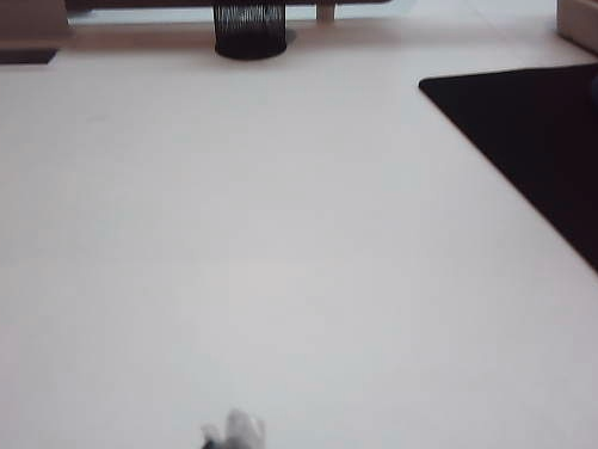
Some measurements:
point (x=11, y=309) depth	11.8 inches
farther-by point (x=326, y=104) vs point (x=421, y=383)	10.0 inches
distance camera to point (x=221, y=349)	11.0 inches
Distance (point (x=421, y=383), point (x=572, y=346))	3.3 inches
